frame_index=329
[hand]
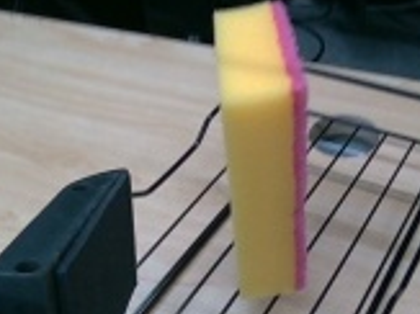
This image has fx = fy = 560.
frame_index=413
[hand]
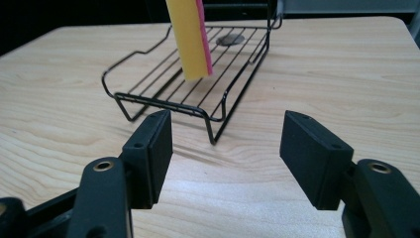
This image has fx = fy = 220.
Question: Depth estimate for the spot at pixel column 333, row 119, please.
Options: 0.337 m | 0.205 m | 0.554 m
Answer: 0.205 m

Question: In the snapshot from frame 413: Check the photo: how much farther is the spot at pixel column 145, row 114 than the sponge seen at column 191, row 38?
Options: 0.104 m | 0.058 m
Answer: 0.058 m

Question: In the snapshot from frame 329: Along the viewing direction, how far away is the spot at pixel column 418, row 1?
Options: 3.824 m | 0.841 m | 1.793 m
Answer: 1.793 m

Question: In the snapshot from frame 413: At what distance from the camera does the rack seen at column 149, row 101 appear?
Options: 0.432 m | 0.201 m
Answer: 0.201 m

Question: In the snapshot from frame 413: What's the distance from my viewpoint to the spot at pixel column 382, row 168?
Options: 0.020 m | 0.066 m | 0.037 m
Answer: 0.066 m

